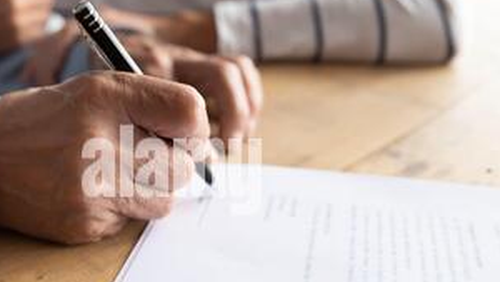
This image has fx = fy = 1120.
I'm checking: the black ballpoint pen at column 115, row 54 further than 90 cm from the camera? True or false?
False
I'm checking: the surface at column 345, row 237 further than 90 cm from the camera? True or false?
False
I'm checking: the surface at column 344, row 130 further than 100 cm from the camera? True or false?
False
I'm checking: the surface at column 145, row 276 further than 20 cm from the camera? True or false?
True
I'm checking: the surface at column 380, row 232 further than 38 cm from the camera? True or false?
True
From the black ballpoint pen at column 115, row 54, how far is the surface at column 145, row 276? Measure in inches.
4.6
